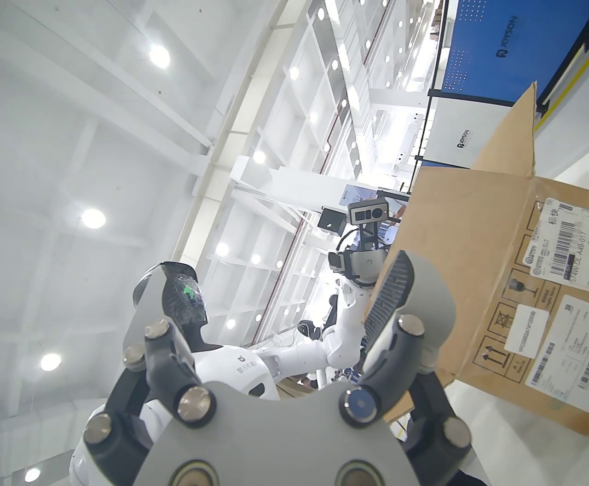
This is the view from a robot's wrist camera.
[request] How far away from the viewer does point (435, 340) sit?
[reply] About 7.3 cm.
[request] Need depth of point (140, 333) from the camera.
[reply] Close to 8.4 cm.
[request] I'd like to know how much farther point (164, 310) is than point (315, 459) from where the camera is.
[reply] It's 3.7 cm deeper.
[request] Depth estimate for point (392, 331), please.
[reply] It's roughly 7.7 cm from the lens.
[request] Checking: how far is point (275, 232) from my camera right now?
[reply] 624.5 cm or so.
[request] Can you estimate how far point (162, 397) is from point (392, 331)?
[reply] ~7.5 cm
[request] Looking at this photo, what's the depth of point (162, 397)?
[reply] 6.4 cm.
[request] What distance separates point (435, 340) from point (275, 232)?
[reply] About 619.1 cm, straight-line.
